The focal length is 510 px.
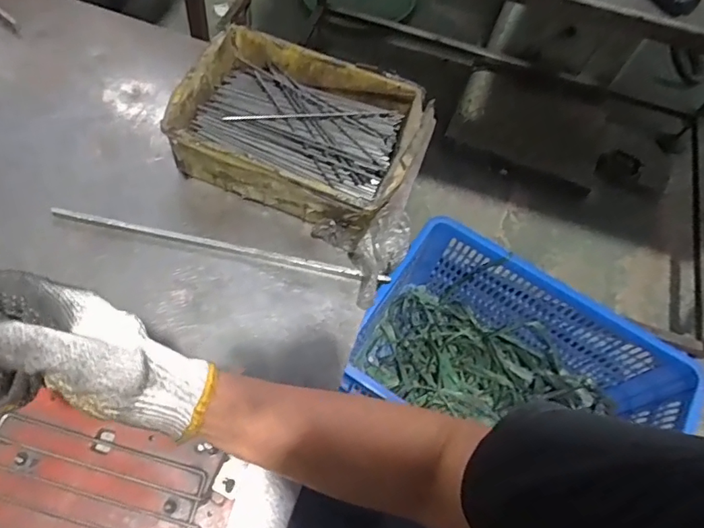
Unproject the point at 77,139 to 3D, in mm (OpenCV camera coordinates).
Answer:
(-321, -146, 572)

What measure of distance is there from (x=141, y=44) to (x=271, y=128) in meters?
0.286

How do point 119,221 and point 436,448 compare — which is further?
point 119,221

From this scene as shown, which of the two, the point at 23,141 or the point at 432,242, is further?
the point at 432,242

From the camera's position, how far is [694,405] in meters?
1.043

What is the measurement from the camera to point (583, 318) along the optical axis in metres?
1.132

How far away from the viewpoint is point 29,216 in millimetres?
515

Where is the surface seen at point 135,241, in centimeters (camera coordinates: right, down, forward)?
(-22.7, -2.4, 51.7)

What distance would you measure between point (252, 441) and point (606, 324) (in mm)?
917

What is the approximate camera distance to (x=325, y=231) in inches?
21.03

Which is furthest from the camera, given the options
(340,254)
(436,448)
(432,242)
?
(432,242)

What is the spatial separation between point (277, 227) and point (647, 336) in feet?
2.570

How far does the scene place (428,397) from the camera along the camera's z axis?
1.126 meters

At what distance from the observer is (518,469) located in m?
0.280

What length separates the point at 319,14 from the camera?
161.4cm

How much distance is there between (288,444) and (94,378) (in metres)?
0.131

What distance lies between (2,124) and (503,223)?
1242mm

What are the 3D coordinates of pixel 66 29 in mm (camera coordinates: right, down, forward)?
(-395, -324, 675)

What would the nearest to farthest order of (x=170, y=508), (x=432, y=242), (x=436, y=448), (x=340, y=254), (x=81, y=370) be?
(x=81, y=370) → (x=436, y=448) → (x=170, y=508) → (x=340, y=254) → (x=432, y=242)

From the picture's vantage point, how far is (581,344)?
3.874 ft

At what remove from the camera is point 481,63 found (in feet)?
5.622

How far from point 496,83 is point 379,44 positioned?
0.484m

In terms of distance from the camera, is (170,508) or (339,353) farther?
(339,353)
